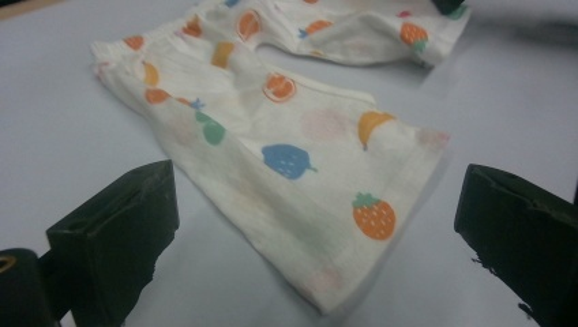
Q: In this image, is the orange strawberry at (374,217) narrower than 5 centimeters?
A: yes
